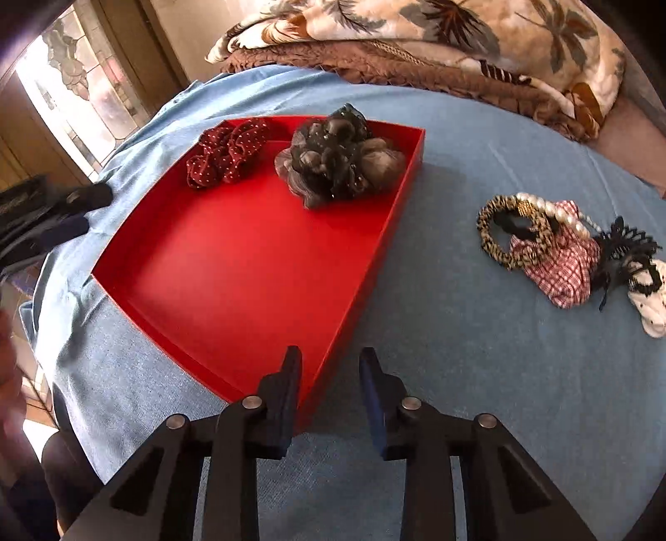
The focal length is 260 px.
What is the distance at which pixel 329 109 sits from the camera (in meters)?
0.27

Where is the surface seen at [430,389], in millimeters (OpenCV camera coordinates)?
(54, 54, 120)

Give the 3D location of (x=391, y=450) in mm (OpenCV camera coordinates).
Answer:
(19, 49, 64)

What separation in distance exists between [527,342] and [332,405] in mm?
123

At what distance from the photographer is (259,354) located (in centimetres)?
13.9

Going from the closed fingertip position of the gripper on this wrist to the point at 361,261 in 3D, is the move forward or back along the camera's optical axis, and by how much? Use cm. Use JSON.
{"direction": "forward", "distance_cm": 2.8}

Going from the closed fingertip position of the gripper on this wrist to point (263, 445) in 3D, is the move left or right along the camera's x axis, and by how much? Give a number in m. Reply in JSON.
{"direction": "left", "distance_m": 0.020}

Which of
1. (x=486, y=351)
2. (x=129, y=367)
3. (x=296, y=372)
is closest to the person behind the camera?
(x=296, y=372)

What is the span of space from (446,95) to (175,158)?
415 mm

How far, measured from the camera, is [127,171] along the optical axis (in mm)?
315

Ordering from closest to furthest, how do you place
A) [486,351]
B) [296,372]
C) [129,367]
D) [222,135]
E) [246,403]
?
[246,403], [296,372], [486,351], [129,367], [222,135]

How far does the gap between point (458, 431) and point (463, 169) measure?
0.21m

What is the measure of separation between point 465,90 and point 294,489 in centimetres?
49.7

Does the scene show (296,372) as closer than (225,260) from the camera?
Yes

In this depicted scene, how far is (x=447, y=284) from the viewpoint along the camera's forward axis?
14.7cm

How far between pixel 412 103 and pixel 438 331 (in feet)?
1.00

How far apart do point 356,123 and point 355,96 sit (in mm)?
188

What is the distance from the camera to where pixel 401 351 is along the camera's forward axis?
13.3cm

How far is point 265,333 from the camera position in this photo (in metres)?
0.14

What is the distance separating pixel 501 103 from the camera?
0.25m

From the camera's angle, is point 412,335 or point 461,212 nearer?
point 412,335

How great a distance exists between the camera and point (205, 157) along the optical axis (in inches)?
8.16

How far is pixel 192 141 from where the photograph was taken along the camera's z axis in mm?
308

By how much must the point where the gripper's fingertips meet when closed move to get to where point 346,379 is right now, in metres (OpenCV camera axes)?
(0.009, 0.013, 0.001)

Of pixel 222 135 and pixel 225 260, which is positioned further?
pixel 222 135

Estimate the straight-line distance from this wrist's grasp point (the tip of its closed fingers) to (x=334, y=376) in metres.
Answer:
0.01

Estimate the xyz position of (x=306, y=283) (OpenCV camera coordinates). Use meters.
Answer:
(-0.014, -0.002, 0.156)
